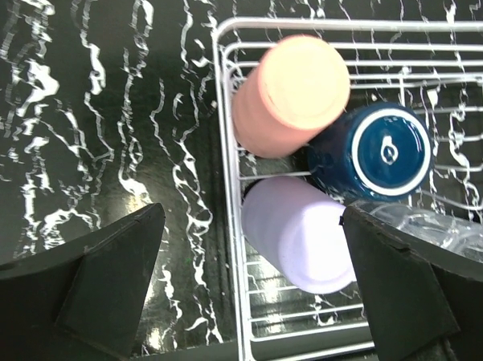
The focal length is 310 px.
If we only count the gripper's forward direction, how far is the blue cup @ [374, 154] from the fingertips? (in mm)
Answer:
I'd say 92mm.
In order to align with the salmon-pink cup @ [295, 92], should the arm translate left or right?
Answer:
Easy: right.
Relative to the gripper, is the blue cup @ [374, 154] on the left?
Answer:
no
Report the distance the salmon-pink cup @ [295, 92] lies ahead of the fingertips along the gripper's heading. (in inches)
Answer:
The salmon-pink cup @ [295, 92]: 3in.
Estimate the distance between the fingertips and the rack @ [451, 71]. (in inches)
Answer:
Approximately 15in.
